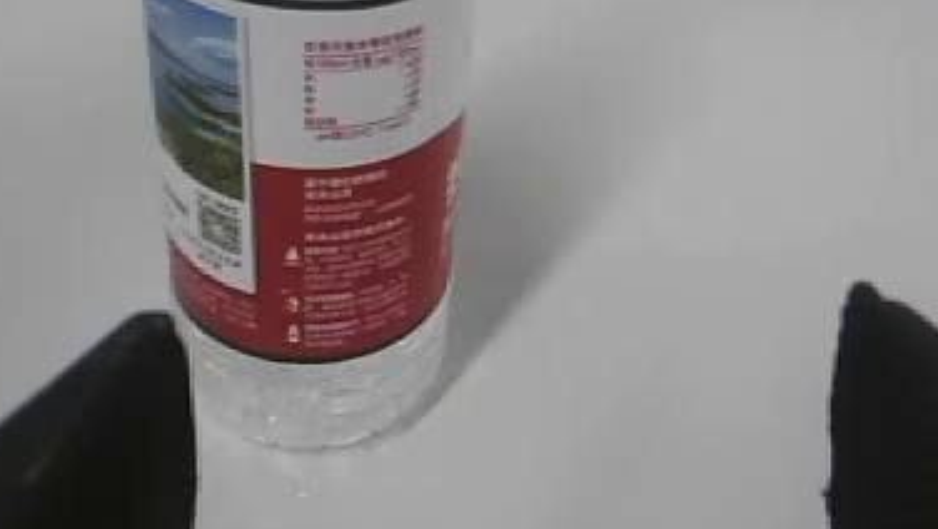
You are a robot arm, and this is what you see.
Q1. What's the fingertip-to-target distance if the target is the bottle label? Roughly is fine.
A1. Roughly 109 millimeters

